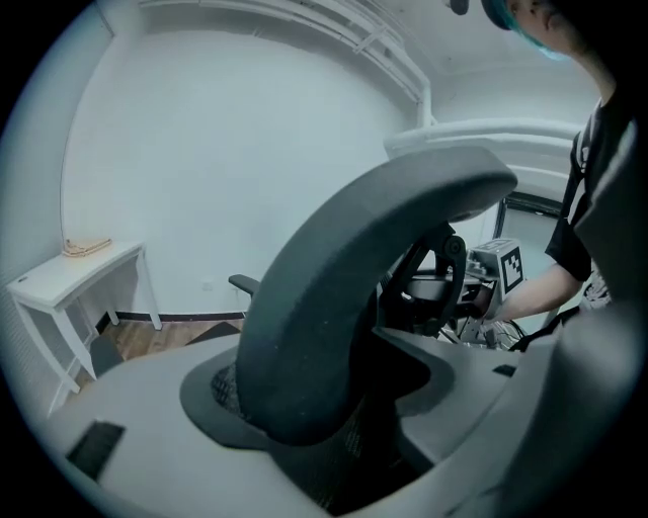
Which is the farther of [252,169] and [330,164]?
[330,164]

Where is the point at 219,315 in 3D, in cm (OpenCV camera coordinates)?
(-92.6, 53.7, 118.0)

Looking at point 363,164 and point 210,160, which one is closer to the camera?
point 210,160

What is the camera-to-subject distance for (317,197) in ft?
4.28

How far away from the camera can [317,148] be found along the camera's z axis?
1157 mm

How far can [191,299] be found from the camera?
1037mm

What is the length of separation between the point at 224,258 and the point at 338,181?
120.3 centimetres

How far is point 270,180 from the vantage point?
1.08 metres

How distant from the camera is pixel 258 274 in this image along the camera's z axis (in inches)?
49.78

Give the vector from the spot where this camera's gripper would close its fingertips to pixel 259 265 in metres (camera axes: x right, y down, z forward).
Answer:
(-0.536, 0.029, 1.135)

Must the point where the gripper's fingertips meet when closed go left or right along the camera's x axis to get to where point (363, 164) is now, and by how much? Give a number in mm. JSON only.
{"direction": "right", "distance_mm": 429}

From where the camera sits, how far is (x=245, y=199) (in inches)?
40.91

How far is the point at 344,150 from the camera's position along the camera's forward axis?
1273 mm

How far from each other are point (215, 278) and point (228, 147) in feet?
3.34

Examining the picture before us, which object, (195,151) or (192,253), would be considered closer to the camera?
(195,151)

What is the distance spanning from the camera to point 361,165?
140.6 cm

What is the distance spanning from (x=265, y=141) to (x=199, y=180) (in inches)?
22.17

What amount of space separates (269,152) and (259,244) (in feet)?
2.40

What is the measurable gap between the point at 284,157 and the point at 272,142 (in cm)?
14.7

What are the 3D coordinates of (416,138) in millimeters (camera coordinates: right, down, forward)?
(932, -1161, 1135)

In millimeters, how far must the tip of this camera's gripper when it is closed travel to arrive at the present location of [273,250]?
1232

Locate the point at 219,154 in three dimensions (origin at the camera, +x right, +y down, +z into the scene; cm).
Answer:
(-72.6, -72.3, 84.4)

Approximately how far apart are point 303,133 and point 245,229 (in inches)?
36.35

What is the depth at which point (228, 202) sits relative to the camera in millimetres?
990
